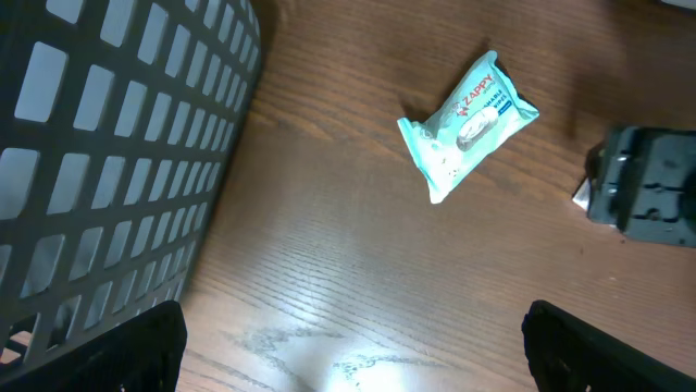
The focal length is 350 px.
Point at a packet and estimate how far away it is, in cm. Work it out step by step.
Position in the image: (484, 113)
Edges: (416, 163), (514, 88)
Size in the image = √((514 - 416)² + (163 - 88)²) = 123 px
Actual size ≈ 10.4 cm
Distance from the camera = focal length · actual size / size in the image = 350 · 10.4 / 123 = 29.6 cm
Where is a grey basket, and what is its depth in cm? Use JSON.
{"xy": [128, 72], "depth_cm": 15.8}
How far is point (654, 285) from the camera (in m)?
0.329
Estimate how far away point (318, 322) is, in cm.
35.4
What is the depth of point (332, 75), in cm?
34.4
